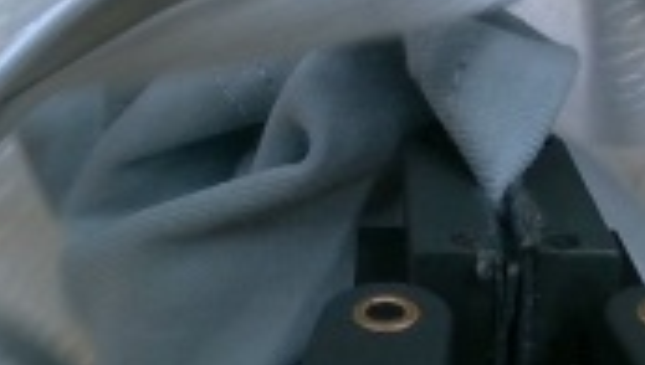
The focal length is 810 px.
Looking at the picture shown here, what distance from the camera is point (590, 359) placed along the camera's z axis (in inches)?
2.87

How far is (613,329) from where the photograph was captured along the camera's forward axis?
67mm

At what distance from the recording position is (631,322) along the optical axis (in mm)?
68

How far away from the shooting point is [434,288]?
0.253ft

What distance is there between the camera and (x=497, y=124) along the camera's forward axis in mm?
87

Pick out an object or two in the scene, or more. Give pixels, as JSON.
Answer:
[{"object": "grey garment", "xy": [233, 191]}]

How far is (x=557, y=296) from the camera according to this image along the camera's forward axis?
76mm

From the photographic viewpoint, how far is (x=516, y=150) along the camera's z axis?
0.087 meters

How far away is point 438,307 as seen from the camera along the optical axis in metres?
0.070
